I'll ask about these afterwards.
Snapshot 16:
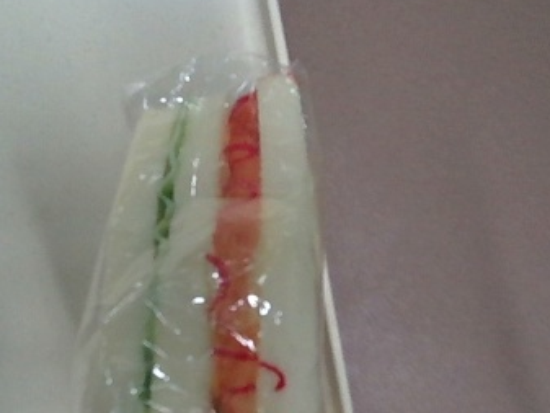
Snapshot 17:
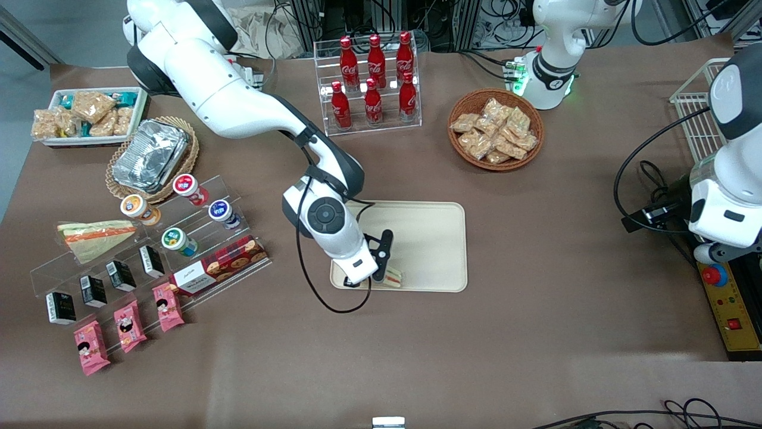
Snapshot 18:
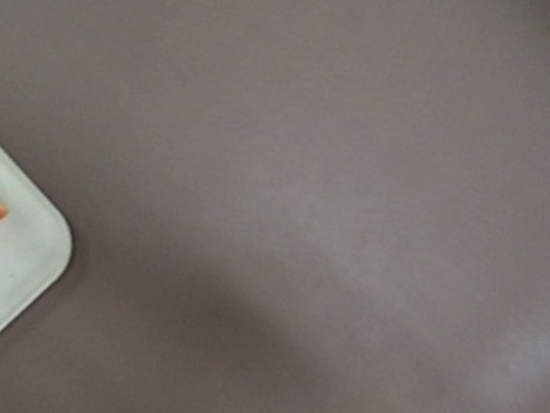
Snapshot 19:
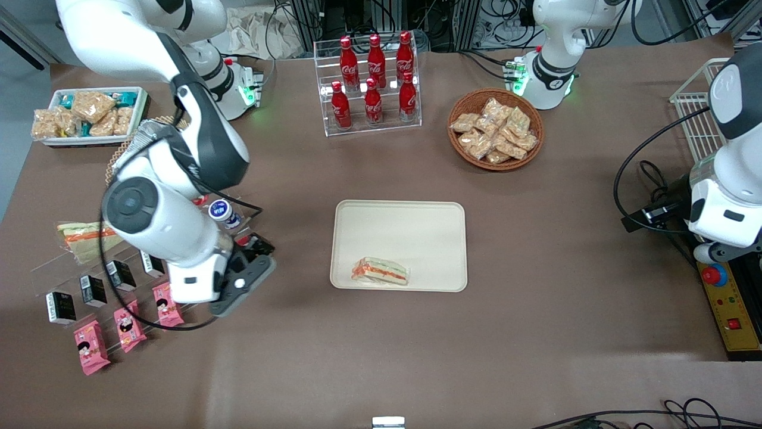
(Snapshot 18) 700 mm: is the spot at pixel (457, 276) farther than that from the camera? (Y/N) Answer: N
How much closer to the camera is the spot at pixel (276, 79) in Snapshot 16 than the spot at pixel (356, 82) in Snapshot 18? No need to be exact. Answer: 279 mm
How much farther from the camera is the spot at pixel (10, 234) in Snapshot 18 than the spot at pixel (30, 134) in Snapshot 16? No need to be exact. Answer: 226 mm
